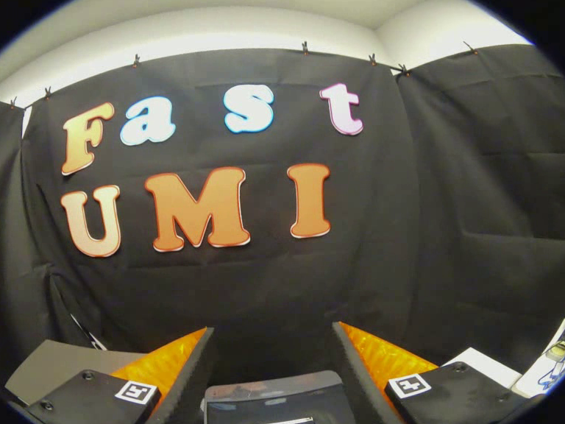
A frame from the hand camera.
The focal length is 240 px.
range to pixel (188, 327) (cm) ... 85.4
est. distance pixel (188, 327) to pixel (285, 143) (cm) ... 97.9
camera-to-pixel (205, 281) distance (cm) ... 85.9
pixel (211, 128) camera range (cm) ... 84.2
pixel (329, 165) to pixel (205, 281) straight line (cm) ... 73.5
